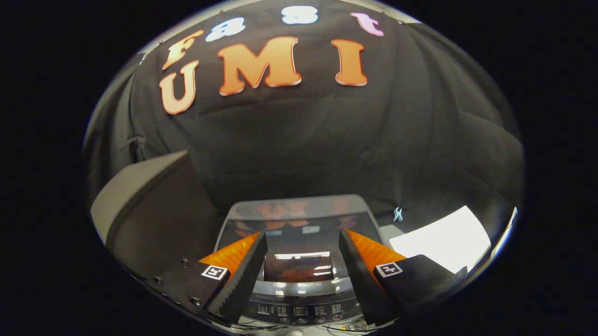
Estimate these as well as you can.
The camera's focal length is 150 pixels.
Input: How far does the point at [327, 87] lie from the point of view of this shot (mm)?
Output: Approximately 559 mm
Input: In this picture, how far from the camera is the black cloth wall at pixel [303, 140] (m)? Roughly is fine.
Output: Approximately 0.69 m
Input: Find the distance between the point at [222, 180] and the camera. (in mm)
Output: Approximately 781 mm
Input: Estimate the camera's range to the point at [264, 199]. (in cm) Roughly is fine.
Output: Approximately 87 cm
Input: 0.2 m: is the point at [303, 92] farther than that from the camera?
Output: Yes
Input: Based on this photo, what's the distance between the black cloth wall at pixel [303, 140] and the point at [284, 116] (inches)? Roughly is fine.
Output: Approximately 6 in
